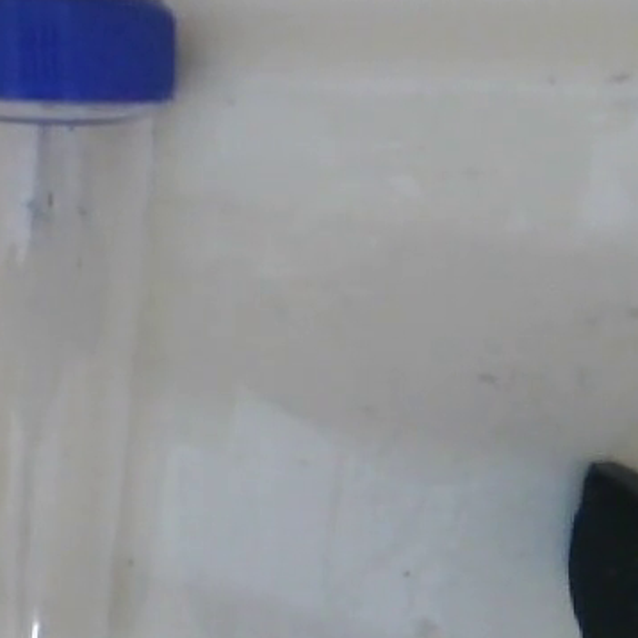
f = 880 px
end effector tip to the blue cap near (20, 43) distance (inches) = 3
